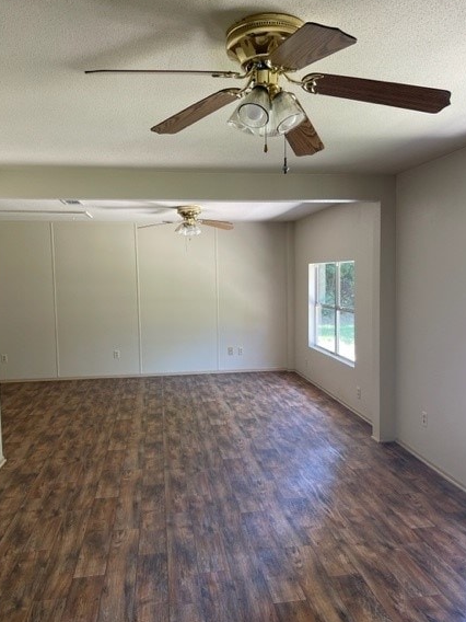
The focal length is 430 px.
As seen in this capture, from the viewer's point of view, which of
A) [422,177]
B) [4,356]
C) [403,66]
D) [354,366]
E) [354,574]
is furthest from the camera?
[4,356]

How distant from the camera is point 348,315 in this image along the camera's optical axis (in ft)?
17.6

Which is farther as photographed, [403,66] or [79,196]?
[79,196]

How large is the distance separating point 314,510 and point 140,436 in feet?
6.88

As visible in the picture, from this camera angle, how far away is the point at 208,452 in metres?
3.92

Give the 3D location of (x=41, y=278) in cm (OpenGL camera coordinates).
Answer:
(-296, 50, -671)

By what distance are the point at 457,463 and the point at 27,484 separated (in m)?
3.24

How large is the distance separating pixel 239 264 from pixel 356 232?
259 centimetres

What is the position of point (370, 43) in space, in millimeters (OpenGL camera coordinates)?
(514, 1000, -1635)

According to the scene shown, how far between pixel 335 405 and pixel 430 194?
2799mm

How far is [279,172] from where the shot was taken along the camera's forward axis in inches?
149

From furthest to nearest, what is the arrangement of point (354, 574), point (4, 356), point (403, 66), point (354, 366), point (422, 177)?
point (4, 356) > point (354, 366) > point (422, 177) > point (354, 574) > point (403, 66)

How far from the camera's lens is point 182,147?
2.92 metres

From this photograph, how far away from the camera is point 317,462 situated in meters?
3.64

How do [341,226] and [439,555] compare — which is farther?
[341,226]

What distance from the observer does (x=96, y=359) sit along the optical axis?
6879mm

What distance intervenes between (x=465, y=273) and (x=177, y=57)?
2.40 meters

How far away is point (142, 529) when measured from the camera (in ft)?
8.86

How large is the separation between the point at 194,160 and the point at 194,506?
2.50 metres

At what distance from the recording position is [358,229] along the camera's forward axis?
4.83m

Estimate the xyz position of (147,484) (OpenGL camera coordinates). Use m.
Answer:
(-0.66, -1.33, -3.31)

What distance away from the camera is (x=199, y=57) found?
1.71 meters

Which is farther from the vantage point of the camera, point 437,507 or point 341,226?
point 341,226
